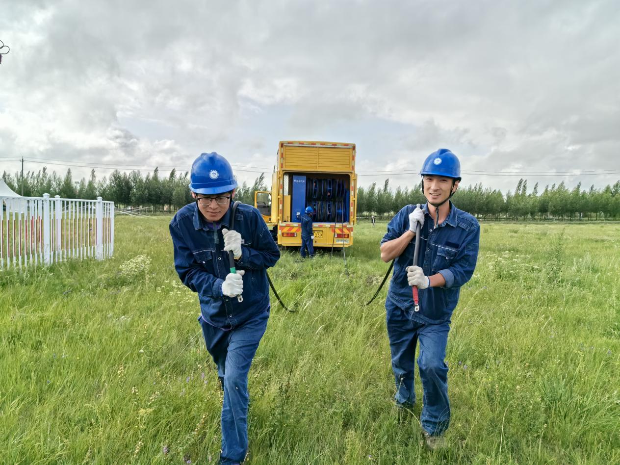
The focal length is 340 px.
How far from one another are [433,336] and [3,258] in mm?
7283

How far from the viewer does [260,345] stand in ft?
12.1

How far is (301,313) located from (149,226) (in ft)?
62.7

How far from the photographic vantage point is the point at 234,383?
6.91ft

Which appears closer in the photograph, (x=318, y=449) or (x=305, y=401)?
(x=318, y=449)

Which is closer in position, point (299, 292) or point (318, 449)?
point (318, 449)

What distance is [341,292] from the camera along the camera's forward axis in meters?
5.74

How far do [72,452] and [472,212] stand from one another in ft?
263

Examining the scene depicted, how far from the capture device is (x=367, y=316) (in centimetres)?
473

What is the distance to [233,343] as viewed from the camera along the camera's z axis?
231cm

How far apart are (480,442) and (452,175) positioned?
1.89 meters

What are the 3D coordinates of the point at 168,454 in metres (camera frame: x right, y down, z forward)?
(-0.87, 1.37, 2.11)

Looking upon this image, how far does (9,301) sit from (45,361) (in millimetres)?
2306

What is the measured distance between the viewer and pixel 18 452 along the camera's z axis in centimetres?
206

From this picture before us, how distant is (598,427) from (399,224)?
2.09 metres

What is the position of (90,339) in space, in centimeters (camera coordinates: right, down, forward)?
(-233, 113, 363)

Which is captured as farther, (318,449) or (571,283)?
(571,283)

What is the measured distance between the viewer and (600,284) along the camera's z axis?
646 centimetres

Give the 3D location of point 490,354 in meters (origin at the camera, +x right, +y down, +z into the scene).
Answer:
(1.84, 1.24, 3.48)

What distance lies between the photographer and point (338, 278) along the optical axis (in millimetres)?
6625

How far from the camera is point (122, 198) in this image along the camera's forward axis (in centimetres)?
5856

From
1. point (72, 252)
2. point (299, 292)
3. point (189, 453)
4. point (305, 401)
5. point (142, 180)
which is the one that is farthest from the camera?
point (142, 180)

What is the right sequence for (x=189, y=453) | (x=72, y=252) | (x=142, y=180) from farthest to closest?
(x=142, y=180) > (x=72, y=252) > (x=189, y=453)
